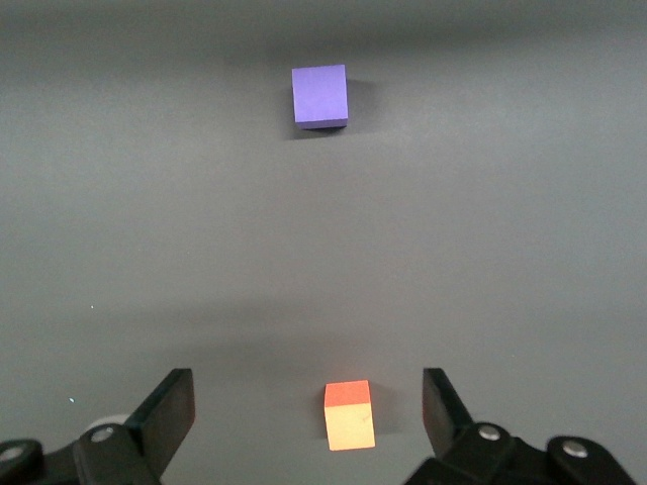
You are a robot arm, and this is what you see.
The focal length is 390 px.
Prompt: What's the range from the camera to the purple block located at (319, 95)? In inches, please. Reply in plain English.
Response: Roughly 17 in.

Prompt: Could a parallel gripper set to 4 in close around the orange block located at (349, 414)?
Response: yep

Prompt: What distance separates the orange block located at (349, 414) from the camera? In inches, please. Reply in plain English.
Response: Close to 20 in.

